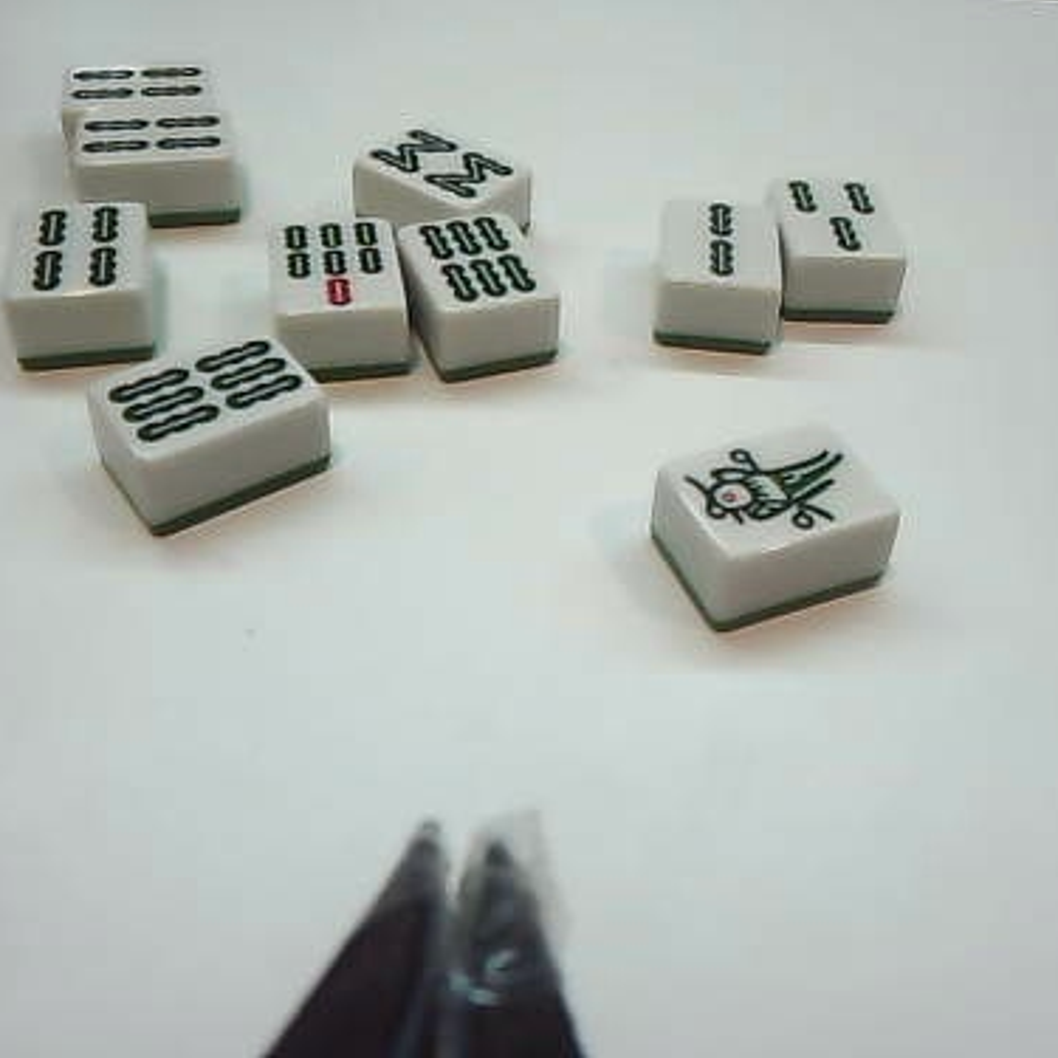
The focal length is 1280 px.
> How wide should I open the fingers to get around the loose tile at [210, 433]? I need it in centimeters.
5 cm
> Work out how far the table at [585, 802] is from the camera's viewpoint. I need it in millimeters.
235 mm
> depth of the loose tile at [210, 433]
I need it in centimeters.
28 cm
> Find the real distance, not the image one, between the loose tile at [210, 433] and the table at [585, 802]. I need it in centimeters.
11 cm
